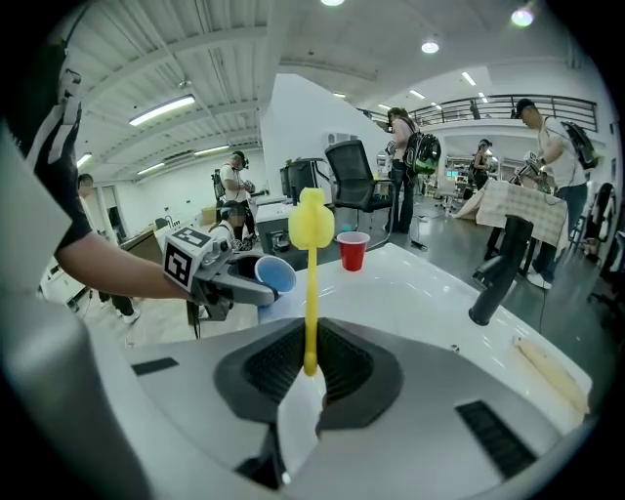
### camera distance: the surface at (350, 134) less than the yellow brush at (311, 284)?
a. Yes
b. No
b. No

